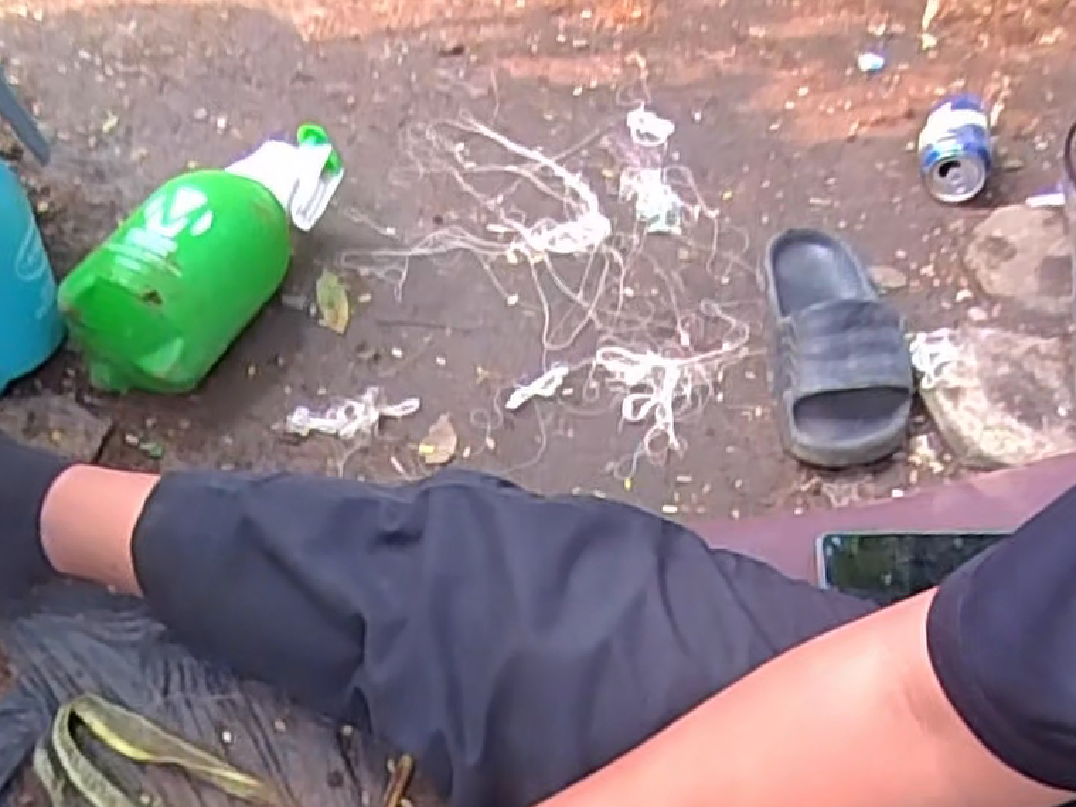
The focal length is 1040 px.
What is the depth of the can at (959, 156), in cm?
105.6
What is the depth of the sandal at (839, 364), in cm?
88.7
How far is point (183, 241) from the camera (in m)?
0.842
